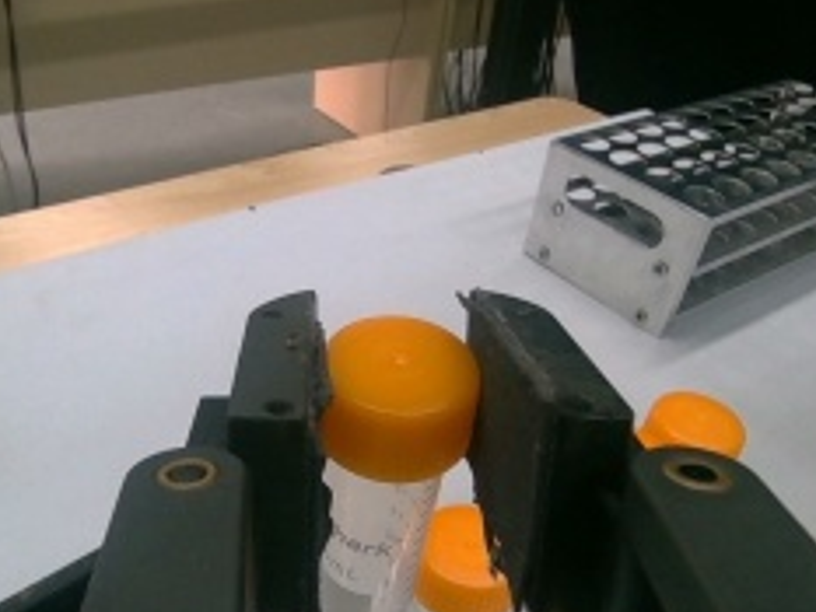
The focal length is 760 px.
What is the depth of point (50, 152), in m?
2.148
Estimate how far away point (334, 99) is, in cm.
239.8
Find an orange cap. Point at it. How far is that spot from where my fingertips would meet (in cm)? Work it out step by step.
Where the fingertips would meet: pixel (381, 359), depth ≈ 11.2 cm
Orange cap: pixel (404, 372), depth ≈ 9.9 cm
Forward = object depth - fingertip depth = 9.9 - 11.2 = -1.3 cm
Right of the fingertips ≈ 0.2 cm
Down from the fingertips ≈ 0.1 cm
Straight-line distance = sqrt(forward^2 + right^2 + down^2) = sqrt((-1.3)^2 + 0.2^2 + 0.1^2) = 1.3 cm
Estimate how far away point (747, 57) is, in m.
1.186
